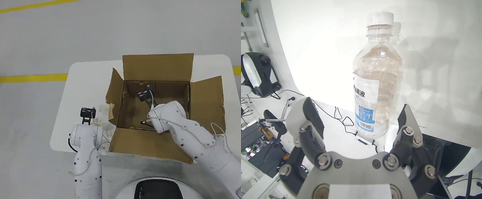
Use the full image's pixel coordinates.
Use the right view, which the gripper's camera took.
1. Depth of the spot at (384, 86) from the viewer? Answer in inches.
Somewhere near 4.3 inches.
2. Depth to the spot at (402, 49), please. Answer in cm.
I'd say 12.9 centimeters.
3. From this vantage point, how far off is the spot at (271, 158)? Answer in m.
About 3.905 meters.
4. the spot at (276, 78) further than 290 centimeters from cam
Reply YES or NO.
NO
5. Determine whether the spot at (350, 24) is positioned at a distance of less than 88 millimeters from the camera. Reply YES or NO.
NO
